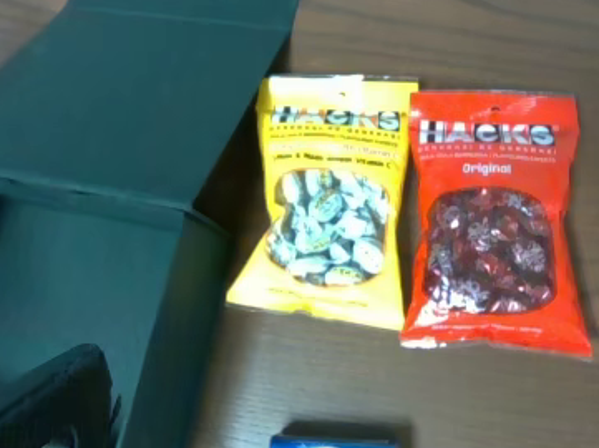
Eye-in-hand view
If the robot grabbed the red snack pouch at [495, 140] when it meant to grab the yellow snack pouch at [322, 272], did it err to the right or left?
Right
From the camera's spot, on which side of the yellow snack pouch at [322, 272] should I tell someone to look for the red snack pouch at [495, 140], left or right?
Right
